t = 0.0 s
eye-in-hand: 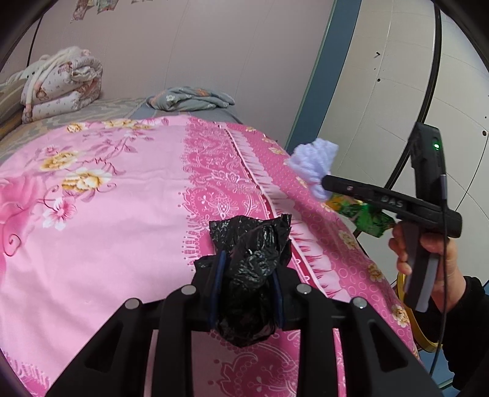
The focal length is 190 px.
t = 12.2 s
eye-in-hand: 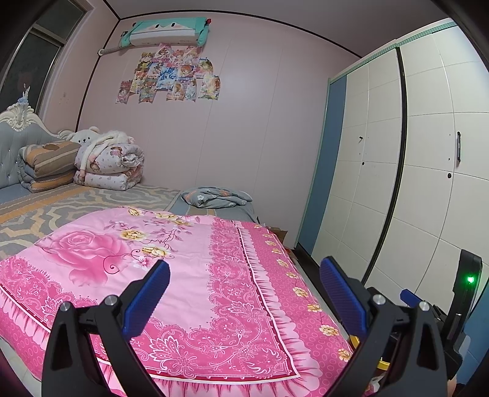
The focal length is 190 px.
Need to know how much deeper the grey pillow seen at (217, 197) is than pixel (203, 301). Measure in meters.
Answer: Compared with pixel (203, 301), the grey pillow seen at (217, 197) is farther from the lens by 1.059m.
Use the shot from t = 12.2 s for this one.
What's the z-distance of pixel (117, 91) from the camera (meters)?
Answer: The estimated depth of pixel (117, 91) from the camera is 1.502m.
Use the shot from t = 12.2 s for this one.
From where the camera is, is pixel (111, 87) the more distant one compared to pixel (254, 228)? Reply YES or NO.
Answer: YES.
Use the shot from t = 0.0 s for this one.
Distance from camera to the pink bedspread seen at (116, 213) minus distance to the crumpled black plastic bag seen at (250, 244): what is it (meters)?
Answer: Seen from the camera, the pink bedspread seen at (116, 213) lies further off than the crumpled black plastic bag seen at (250, 244) by about 0.086m.
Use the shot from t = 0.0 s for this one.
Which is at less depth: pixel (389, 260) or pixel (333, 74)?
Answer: Looking at pixel (389, 260) and pixel (333, 74), the camera sits closer to pixel (389, 260).
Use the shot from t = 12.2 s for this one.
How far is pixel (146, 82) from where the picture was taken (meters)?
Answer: In camera coordinates, pixel (146, 82) has a depth of 1.529m.
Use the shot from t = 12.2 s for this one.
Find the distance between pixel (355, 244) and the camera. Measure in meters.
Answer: Pixel (355, 244) is at a depth of 1.135m.
